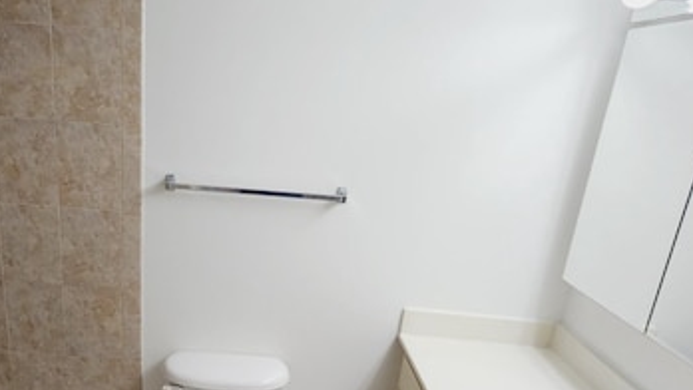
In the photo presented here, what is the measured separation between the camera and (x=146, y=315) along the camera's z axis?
1705mm

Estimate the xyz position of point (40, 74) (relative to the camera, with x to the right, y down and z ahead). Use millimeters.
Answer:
(-996, -397, 1508)

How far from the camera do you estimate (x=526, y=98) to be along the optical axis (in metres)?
1.79

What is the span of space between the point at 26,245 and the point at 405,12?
149 cm

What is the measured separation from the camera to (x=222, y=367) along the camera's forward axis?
169 cm

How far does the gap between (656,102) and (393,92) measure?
27.9 inches

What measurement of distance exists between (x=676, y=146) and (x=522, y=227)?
0.47m

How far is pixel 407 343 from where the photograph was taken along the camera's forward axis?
71.2 inches

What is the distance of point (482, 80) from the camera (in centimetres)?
176

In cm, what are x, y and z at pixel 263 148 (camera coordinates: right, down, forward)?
(-29, -15, 169)

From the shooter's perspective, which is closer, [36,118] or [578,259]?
[36,118]

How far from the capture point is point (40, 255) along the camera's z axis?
1597 millimetres

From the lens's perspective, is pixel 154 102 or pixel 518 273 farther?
pixel 518 273

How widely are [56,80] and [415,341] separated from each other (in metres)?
1.52

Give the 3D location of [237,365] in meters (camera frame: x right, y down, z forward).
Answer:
(-0.40, 0.62, 1.72)

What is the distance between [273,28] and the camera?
163 cm

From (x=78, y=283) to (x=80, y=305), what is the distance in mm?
87

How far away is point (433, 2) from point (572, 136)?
0.63 m

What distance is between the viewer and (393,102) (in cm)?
173

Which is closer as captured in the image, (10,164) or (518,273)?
(10,164)

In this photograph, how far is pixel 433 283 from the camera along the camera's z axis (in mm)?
1862
